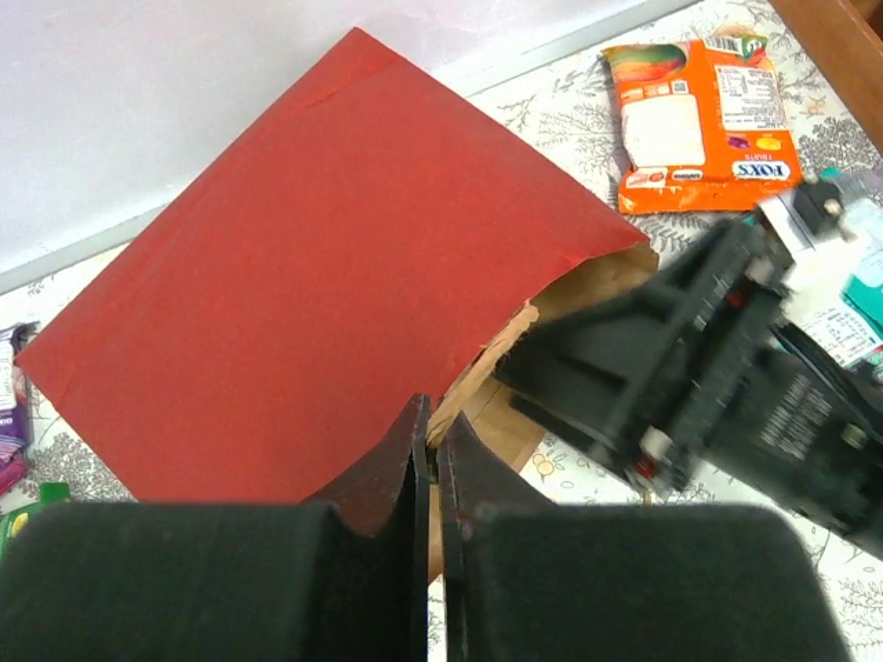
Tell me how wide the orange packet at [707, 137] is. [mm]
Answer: About 129 mm.
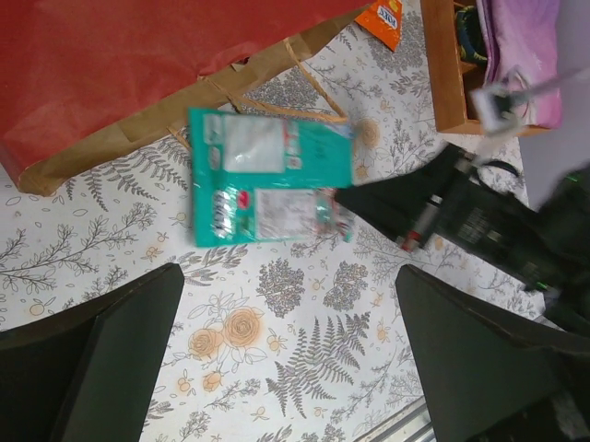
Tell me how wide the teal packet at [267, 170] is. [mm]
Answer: About 158 mm.
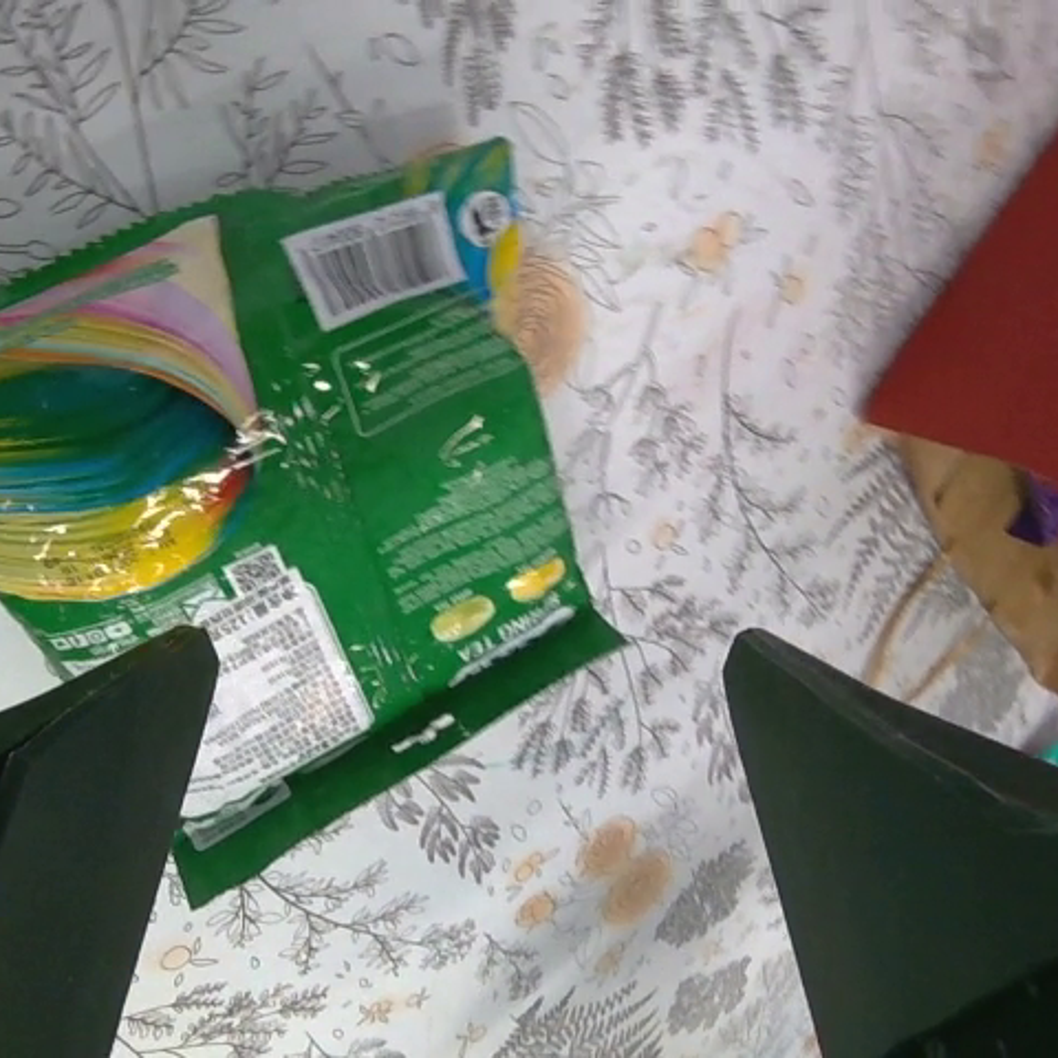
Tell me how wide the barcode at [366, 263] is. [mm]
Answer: About 18 mm.
